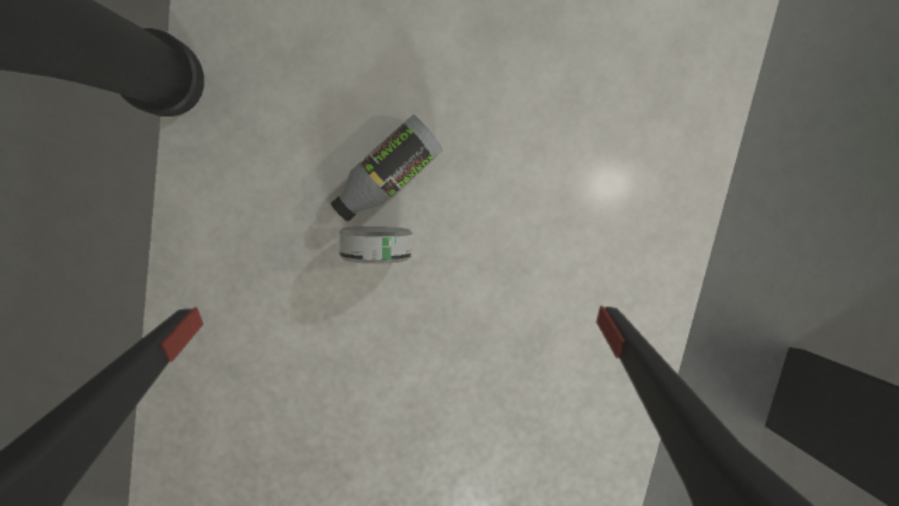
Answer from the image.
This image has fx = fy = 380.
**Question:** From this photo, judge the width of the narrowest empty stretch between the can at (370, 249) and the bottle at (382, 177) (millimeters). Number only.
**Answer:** 6

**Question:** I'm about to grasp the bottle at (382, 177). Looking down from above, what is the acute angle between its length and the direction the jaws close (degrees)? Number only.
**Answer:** 42

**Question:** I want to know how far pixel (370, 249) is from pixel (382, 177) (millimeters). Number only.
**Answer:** 84

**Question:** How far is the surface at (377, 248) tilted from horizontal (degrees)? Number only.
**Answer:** 6

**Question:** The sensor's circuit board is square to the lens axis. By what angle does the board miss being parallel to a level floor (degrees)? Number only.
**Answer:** 10

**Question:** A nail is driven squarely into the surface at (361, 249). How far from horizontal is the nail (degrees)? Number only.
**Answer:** 72

